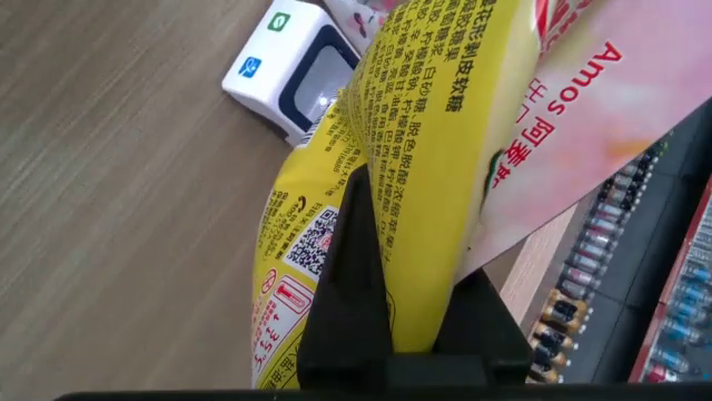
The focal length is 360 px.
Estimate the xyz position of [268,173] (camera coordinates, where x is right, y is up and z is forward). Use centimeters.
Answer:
(-9.5, 2.9, 40.1)

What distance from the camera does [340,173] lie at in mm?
122

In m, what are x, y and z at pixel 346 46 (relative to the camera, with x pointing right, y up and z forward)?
(-0.008, 0.141, 0.332)

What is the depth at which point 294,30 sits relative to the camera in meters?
0.30

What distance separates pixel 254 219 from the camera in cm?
41.4

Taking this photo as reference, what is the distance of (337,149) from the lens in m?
0.13

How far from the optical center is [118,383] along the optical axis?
1.169 feet

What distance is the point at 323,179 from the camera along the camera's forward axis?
12.5cm

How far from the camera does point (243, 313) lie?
46.3 centimetres

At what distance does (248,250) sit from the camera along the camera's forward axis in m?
0.42

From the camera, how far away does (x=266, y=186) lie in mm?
405
